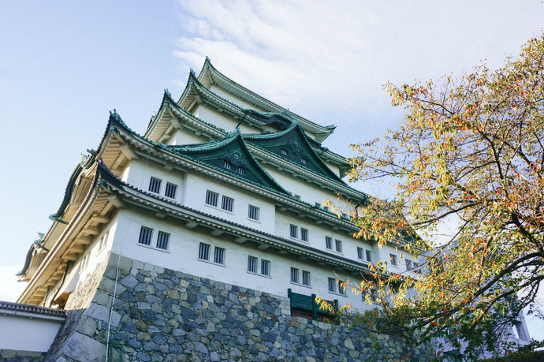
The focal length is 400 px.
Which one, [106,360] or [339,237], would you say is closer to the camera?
[106,360]

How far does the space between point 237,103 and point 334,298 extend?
1715cm

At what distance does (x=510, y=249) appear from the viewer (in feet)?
30.1

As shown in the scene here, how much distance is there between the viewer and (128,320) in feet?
43.1

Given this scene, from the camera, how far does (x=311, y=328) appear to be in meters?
17.5

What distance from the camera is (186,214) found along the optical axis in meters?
15.5

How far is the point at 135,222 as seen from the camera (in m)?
15.2

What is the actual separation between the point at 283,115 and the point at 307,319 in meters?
16.6

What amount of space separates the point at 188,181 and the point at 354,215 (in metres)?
8.45

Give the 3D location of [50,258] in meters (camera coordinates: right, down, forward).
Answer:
(-9.90, 3.46, 18.34)

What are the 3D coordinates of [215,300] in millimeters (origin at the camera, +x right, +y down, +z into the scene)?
(-2144, 4545, 15382)

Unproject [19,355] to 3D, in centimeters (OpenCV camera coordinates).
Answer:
(-806, 557, 1311)

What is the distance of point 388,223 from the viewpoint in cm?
1093

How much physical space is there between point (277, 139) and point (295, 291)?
36.3ft

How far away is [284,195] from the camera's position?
1980 centimetres

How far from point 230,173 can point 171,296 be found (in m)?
6.36

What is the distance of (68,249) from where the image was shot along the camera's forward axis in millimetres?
17914

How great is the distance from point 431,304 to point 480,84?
546 cm

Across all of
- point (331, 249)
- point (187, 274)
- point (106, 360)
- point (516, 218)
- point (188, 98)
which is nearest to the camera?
point (516, 218)

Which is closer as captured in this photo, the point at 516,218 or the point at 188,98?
the point at 516,218

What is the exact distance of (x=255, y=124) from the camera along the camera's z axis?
2871 centimetres

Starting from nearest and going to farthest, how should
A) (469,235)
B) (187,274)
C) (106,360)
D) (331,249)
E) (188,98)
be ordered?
(469,235) < (106,360) < (187,274) < (331,249) < (188,98)
